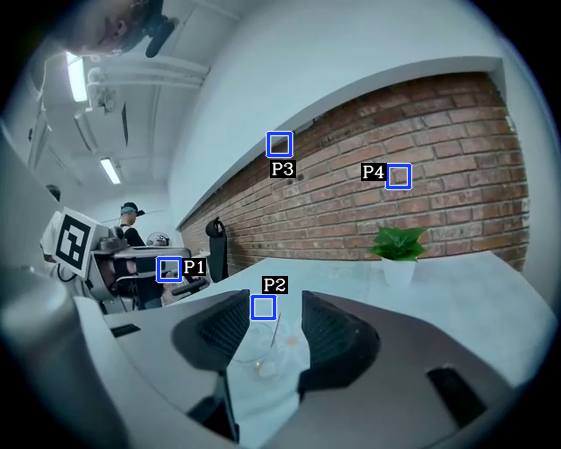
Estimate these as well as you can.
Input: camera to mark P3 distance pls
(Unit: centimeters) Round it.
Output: 69
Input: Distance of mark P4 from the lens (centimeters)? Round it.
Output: 38
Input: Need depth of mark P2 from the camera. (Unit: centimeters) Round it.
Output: 39
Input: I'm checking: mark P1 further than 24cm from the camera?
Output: Nope
